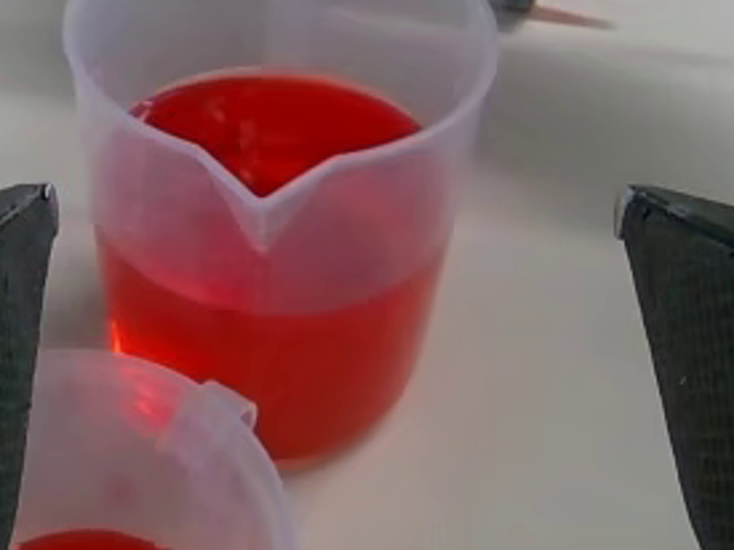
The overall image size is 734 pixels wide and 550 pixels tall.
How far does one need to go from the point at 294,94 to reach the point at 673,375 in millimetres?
190

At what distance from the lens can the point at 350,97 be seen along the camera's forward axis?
0.881 feet

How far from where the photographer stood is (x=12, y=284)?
8.5cm

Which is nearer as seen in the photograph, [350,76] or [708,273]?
[708,273]

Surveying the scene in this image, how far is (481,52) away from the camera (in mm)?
240

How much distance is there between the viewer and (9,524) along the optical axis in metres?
0.082

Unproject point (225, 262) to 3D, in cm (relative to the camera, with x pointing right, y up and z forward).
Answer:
(-2.9, 0.3, 21.7)

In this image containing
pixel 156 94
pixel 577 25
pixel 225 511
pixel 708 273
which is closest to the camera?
pixel 708 273

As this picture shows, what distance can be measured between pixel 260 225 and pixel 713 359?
0.131 meters

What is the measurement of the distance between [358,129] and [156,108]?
51mm

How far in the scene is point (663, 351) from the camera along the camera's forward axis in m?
0.098

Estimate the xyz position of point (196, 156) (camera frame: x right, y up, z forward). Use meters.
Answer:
(-0.033, 0.023, 0.200)

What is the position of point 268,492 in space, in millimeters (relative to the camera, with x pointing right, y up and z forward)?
(-18, -38, 195)

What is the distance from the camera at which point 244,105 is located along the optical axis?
0.270m

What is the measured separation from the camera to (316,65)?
0.280 metres

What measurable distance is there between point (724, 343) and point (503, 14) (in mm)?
337

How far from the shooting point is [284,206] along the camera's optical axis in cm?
20.8

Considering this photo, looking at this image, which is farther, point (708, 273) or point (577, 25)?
point (577, 25)

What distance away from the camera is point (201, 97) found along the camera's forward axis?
0.878ft

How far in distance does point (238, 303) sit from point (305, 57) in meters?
0.086

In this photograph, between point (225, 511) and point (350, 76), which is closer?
point (225, 511)

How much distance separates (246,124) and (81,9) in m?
0.053

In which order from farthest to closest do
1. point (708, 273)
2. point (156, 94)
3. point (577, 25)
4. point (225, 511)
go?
point (577, 25), point (156, 94), point (225, 511), point (708, 273)
